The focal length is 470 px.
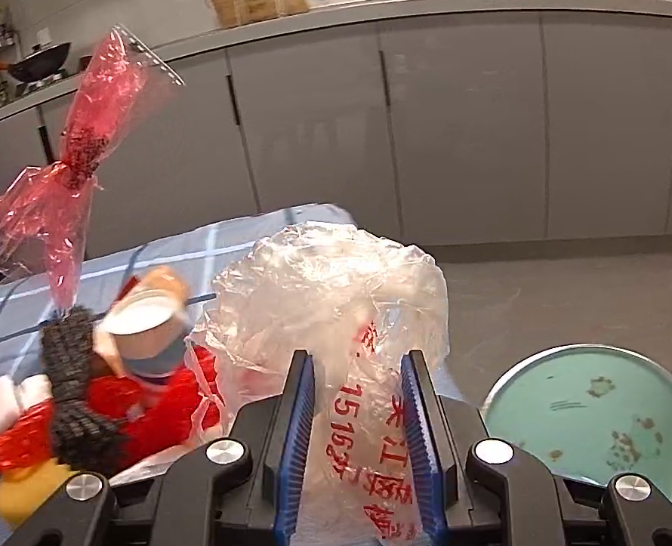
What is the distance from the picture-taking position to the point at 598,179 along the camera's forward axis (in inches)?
44.51

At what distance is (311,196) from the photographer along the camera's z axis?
4.422ft

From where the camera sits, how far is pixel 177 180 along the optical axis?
141.0 cm

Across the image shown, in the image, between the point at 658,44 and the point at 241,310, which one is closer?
the point at 241,310

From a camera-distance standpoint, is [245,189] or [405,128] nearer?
[405,128]

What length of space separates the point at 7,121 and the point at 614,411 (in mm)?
2013

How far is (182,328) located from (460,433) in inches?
9.52

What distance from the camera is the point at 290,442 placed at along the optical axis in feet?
0.28

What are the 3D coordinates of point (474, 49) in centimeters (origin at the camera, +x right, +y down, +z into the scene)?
(34.6, -55.9, 103.7)

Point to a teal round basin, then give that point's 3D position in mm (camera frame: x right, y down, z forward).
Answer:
[593, 425], at (291, 178, 454)

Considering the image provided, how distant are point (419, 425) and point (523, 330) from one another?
1.08m

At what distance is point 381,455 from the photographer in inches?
4.45

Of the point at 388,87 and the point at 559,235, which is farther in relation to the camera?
the point at 559,235

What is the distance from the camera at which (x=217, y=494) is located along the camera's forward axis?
0.07 m

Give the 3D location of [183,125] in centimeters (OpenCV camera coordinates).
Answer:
(-46.6, -44.0, 130.9)

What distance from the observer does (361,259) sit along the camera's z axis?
0.12 meters

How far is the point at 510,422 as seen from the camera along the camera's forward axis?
0.45 m

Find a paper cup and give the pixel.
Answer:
[147, 327]

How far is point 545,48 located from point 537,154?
0.29m
